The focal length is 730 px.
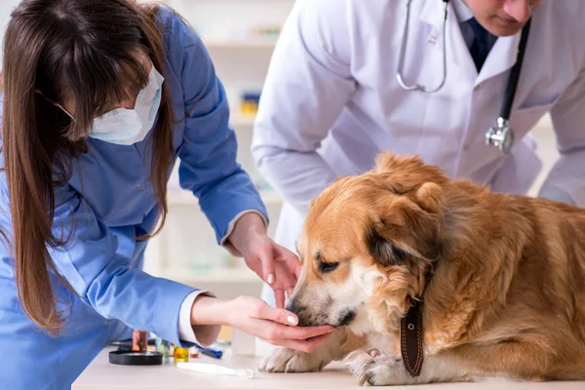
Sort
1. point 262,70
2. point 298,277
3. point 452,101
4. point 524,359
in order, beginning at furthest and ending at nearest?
point 262,70 > point 452,101 > point 298,277 > point 524,359

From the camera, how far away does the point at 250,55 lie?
470 centimetres

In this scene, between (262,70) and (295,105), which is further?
(262,70)

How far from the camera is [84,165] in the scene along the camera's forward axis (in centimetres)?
162

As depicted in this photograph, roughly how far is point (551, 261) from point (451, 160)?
650mm

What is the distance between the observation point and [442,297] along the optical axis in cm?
149

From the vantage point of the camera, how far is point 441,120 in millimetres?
2045

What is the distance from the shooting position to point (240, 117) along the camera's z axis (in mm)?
4508

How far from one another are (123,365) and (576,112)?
4.95ft

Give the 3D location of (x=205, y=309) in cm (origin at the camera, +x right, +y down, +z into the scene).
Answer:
(-18, 23, 147)

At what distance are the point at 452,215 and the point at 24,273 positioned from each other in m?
0.88

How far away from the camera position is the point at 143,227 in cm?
186

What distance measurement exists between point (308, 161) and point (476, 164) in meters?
0.51

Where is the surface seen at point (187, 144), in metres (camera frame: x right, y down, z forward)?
(-0.27, -0.13, 1.84)

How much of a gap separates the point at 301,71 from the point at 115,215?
660mm

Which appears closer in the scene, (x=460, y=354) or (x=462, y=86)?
(x=460, y=354)

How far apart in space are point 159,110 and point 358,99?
2.28 feet

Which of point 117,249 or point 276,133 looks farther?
point 276,133

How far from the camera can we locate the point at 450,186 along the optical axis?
5.23 feet

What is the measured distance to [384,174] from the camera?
159 cm

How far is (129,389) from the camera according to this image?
4.29ft

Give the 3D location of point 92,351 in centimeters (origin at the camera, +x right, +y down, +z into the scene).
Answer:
(-48, 37, 174)

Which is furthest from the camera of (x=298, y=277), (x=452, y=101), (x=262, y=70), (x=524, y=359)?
(x=262, y=70)
